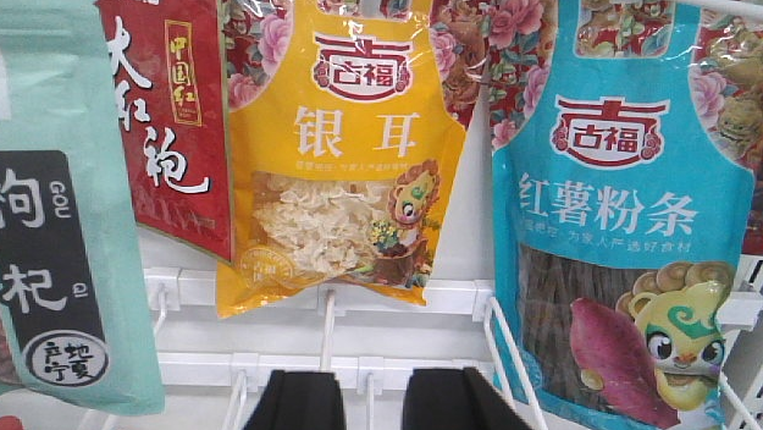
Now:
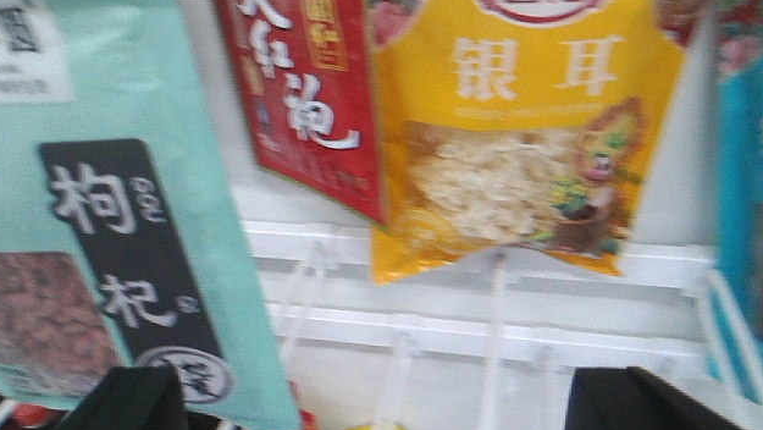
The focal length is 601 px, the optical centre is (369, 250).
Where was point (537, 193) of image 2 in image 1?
[359, 234]
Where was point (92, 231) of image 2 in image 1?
[4, 225]
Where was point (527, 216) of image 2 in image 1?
[352, 253]
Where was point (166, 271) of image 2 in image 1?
[65, 261]
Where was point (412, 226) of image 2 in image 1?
[255, 262]
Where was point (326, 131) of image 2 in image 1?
[180, 177]
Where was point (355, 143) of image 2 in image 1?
[207, 188]
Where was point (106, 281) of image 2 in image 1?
[9, 271]
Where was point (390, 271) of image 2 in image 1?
[233, 305]
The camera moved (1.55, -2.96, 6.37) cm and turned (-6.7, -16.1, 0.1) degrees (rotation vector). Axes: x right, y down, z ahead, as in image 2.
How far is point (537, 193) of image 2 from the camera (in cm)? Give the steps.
In image 1: (359, 234)
Lens distortion: small
Without the rotation = (359, 234) rotated by (6.7, 16.1, -0.1) degrees = (533, 161)
Shift in y = 161 − 193 = -32 px
Pixels from centre = 161 − 250 = -89 px
Depth = (focal length × move down − pixels from centre × move ahead) ÷ shift = (601 × (-2.96) − (-89) × 6.37) ÷ (-32) = (-1778.96 − (-566.93)) ÷ (-32) = -1212.03 ÷ (-32) = 37.9 cm
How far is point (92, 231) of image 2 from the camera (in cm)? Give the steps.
In image 1: (4, 225)
Lens distortion: small
Without the rotation = (4, 225) rotated by (6.7, 16.1, -0.1) degrees = (203, 161)
Shift in x = 203 − 92 = 111 px
Pixels from centre = 203 − 369 = -166 px
Depth = (focal length × move right − pixels from centre × move ahead) ÷ shift = (601 × 1.55 − (-166) × 6.37) ÷ 111 = (931.55 − (-1057.42)) ÷ 111 = 1988.97 ÷ 111 = 17.9 cm
